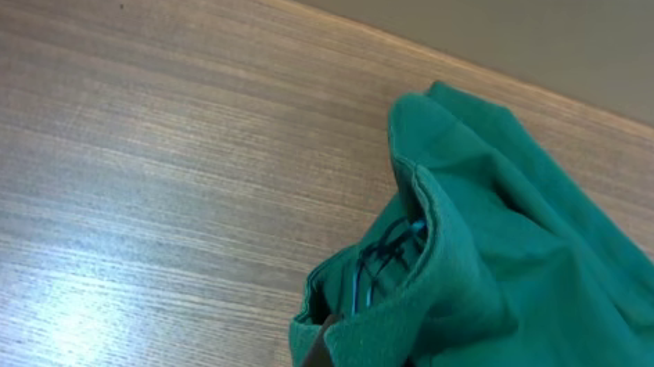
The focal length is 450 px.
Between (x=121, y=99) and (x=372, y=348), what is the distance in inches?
12.56

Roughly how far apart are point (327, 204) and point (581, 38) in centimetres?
25.0

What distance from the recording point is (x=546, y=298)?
31.1cm

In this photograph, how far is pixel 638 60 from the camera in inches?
13.92

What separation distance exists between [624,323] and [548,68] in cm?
22.3

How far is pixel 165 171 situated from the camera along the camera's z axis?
0.321m

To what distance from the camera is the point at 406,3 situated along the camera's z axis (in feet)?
1.226

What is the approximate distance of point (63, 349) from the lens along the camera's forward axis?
26.7cm

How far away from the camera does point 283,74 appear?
37.0 centimetres

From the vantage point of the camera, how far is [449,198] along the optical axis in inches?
13.02

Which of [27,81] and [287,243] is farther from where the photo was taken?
[27,81]

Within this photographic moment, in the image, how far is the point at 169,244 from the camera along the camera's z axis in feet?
0.985

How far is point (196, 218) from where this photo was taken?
310 mm

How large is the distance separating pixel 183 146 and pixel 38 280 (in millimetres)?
120

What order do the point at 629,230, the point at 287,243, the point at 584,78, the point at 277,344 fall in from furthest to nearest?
1. the point at 584,78
2. the point at 629,230
3. the point at 287,243
4. the point at 277,344

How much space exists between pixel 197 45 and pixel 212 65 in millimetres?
23

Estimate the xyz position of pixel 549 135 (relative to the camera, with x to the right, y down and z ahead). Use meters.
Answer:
(0.200, -0.044, 0.388)

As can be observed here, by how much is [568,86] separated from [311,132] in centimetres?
24.9

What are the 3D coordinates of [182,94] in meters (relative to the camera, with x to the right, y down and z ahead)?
(-0.109, -0.067, 0.348)

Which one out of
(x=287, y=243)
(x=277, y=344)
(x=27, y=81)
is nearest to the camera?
(x=277, y=344)

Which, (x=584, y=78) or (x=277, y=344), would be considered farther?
(x=584, y=78)

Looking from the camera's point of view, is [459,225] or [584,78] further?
[584,78]

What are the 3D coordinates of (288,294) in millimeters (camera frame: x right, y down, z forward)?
(-24, 72, 298)
